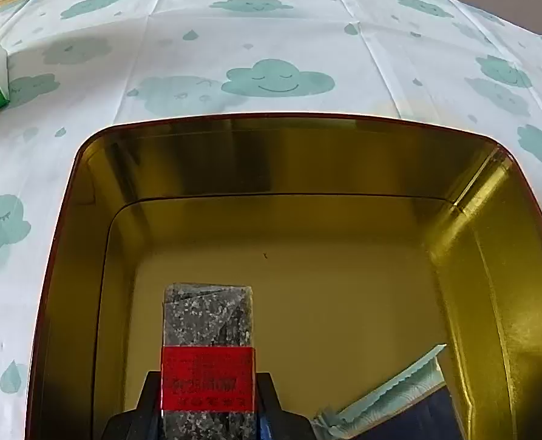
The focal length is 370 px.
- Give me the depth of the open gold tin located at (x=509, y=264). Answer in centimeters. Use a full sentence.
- The estimated depth of the open gold tin located at (x=509, y=264) from the camera is 14.0 centimeters.
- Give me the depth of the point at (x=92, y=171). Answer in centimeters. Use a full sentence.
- The estimated depth of the point at (x=92, y=171) from the camera is 12.2 centimeters.
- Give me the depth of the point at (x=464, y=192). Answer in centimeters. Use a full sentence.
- The estimated depth of the point at (x=464, y=192) from the camera is 16.6 centimeters.
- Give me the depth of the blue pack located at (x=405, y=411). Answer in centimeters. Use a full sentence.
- The estimated depth of the blue pack located at (x=405, y=411) from the camera is 10.8 centimeters.
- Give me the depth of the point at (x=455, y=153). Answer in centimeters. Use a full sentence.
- The estimated depth of the point at (x=455, y=153) from the camera is 14.7 centimeters.
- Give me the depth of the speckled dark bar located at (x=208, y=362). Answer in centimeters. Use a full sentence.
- The estimated depth of the speckled dark bar located at (x=208, y=362) from the camera is 9.4 centimeters.
